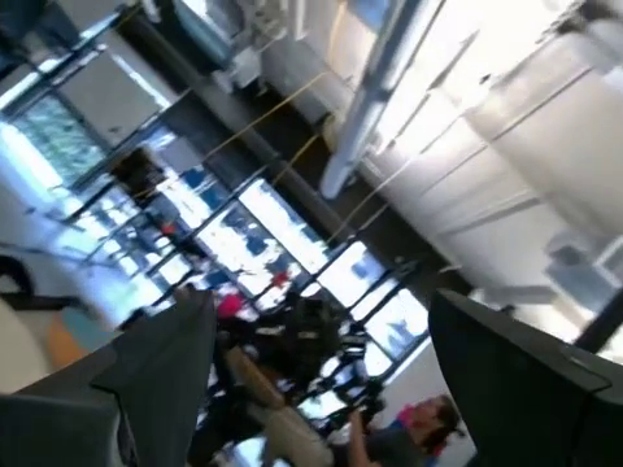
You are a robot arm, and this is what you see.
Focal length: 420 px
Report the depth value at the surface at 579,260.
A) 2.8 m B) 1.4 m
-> A
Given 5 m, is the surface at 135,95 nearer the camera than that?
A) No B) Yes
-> B
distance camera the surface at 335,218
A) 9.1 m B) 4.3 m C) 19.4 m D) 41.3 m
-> B
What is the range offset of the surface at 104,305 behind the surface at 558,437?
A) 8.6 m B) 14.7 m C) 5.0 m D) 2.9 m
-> D
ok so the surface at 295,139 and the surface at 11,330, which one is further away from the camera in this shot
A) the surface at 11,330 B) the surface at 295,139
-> B
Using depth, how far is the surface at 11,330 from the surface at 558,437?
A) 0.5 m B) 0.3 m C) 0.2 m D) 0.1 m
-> A
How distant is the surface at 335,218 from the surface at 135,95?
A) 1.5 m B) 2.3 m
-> B
